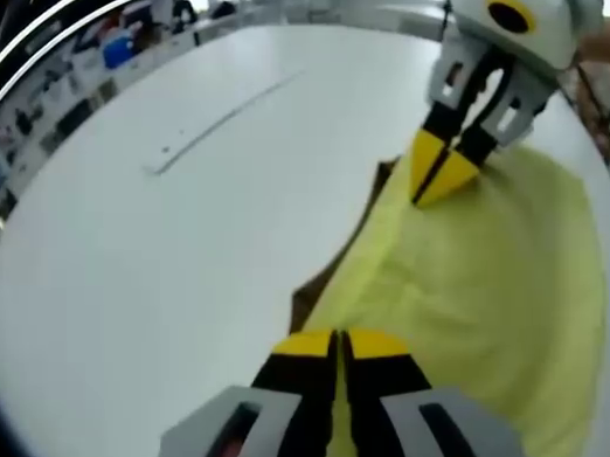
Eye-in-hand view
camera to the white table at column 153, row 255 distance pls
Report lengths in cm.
Approximately 16.9 centimeters.
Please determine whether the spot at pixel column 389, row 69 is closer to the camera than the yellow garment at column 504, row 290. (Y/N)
N
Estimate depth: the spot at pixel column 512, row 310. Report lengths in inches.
I'd say 4.2 inches.
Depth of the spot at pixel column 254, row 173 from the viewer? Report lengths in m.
Roughly 0.205 meters from the viewpoint.
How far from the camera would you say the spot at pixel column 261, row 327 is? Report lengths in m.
0.132 meters from the camera.
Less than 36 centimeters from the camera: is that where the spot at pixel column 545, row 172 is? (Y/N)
Y
